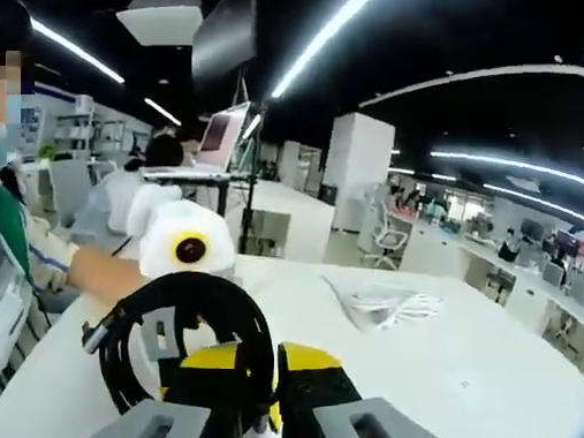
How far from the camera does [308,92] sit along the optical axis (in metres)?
4.39

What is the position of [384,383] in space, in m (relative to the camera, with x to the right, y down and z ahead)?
(0.130, 0.211, 0.252)

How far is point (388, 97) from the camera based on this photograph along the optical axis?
352.7 centimetres

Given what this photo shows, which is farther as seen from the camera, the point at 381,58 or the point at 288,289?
the point at 381,58

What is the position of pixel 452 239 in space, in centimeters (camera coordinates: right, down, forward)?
(195.9, 19.7, 249.6)

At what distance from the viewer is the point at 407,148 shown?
515.4 cm

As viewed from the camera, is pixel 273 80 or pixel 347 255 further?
pixel 273 80

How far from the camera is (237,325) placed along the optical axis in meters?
0.11

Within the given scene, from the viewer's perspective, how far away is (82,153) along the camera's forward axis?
11.666 feet

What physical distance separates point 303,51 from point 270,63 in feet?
2.99

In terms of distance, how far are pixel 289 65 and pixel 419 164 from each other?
3.77 meters

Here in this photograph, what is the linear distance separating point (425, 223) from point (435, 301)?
3.67 m

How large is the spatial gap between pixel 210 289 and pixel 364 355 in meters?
0.29

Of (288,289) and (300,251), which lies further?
(300,251)

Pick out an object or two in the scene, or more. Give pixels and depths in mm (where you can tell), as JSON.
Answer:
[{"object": "pale sheet", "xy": [385, 304], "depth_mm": 411}, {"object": "white worktop", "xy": [497, 368]}]

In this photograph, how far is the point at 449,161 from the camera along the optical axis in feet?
15.28

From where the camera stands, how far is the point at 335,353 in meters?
0.31

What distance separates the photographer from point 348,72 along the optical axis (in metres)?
3.22
